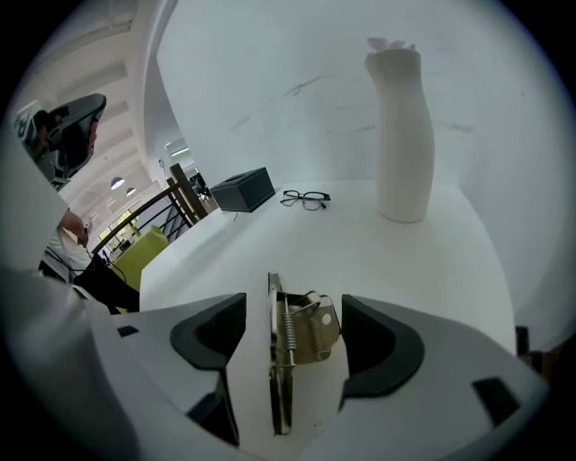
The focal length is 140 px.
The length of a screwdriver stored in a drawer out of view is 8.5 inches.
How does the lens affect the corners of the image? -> The corners are darkened by a strong circular vignette.
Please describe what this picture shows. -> A wide-angle view from a gripper shows a metal hinge-like part with a spring between its jaws, above a white surface holding a dark box, a pair of glasses and a tall white vase-like object, with a railing and a person in the background.
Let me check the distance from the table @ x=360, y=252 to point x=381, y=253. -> Around 1.1 inches
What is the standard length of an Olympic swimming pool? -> 50 metres
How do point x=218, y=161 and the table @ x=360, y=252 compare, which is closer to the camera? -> The table @ x=360, y=252
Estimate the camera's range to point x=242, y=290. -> Around 7.0 inches
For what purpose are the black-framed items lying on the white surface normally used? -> Correcting or aiding eyesight
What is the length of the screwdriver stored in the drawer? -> The screwdriver is 8.5 inches long.
